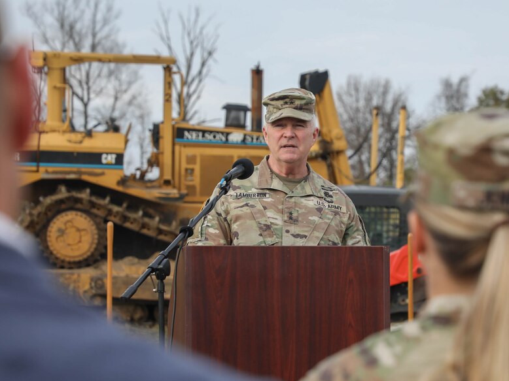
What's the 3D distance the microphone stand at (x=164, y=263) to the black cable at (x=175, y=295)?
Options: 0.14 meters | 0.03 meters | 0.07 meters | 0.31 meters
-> 0.14 meters
